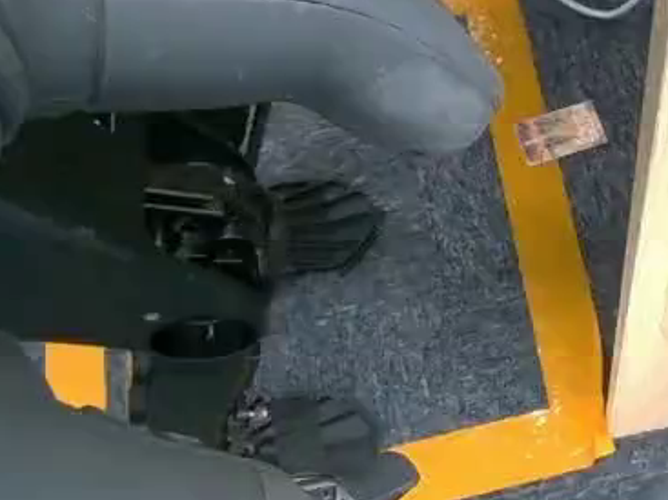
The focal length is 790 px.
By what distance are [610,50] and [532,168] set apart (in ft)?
0.590

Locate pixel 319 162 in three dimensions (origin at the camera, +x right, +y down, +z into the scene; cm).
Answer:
(-1.1, -9.8, 92.2)

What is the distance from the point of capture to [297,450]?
2.463 ft

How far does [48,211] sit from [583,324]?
1.916 ft

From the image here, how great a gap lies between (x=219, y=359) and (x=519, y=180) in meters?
0.511

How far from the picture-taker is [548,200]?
0.832 m

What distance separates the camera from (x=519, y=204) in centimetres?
83.9

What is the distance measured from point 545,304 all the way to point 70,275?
0.555 meters

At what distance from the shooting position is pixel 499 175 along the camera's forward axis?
86.0 cm

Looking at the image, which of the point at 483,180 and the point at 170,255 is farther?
the point at 483,180

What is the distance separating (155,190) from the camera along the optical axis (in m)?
0.358

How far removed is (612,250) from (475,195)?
16.1 centimetres

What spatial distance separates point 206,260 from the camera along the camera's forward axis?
37.8 centimetres

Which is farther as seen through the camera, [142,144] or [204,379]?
[204,379]

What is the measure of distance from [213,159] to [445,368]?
460 millimetres

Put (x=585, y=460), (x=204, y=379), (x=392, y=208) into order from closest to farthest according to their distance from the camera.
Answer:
(x=204, y=379) → (x=585, y=460) → (x=392, y=208)

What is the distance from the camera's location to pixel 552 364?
757 millimetres

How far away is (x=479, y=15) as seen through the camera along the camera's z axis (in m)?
0.954

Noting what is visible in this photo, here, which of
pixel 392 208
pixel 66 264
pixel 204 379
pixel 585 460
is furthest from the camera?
pixel 392 208

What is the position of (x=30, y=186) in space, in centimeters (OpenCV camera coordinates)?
(-10.2, -2.1, 30.3)

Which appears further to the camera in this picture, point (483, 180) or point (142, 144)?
point (483, 180)

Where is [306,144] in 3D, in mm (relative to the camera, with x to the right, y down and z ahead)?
(-26, -119, 936)

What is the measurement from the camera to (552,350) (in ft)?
2.504
